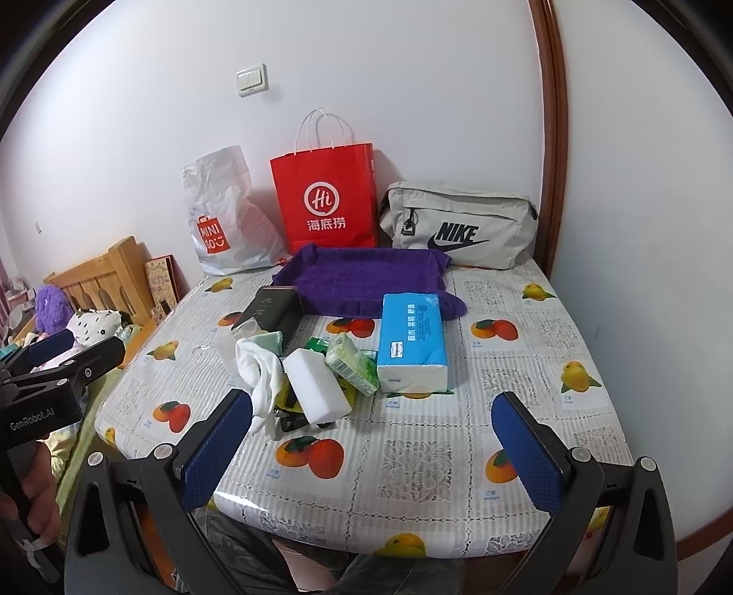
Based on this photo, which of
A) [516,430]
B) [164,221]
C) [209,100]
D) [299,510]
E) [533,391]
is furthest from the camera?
[164,221]

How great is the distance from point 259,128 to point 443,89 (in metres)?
0.501

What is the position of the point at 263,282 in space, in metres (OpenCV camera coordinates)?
(-0.264, -0.069, 0.644)

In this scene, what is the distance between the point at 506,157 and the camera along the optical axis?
2.042 ft

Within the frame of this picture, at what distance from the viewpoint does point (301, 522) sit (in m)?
0.230

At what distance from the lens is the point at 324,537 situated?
221 millimetres

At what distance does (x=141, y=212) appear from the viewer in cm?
75.7

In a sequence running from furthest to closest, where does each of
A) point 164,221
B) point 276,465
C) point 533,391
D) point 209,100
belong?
point 164,221
point 209,100
point 533,391
point 276,465

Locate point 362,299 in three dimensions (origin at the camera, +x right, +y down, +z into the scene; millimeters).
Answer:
(-18, -20, 483)

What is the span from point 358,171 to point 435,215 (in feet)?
0.652

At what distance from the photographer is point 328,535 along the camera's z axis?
0.726ft

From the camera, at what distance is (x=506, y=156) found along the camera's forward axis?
0.620 metres

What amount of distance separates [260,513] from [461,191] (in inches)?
26.89

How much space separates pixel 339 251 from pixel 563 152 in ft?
2.179

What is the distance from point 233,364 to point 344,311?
222mm

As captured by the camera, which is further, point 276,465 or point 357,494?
point 276,465

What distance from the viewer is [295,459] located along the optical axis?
29.4 centimetres

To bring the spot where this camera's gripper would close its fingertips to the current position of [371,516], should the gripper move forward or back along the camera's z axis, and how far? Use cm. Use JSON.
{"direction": "forward", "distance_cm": 10.4}

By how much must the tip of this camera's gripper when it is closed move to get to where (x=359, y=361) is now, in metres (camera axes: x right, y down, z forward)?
(-0.017, 0.025, 0.211)

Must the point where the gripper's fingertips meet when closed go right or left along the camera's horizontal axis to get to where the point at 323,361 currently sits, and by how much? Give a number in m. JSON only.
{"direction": "left", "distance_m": 0.058}

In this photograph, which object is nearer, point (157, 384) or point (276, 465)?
point (276, 465)

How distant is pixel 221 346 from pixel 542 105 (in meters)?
0.923

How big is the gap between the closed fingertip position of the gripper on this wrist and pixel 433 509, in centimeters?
20.7

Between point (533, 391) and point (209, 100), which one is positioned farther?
point (209, 100)

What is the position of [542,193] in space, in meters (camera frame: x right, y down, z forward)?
(0.491, -0.339, 0.656)

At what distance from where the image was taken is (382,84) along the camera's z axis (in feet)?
1.772

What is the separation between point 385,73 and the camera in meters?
0.522
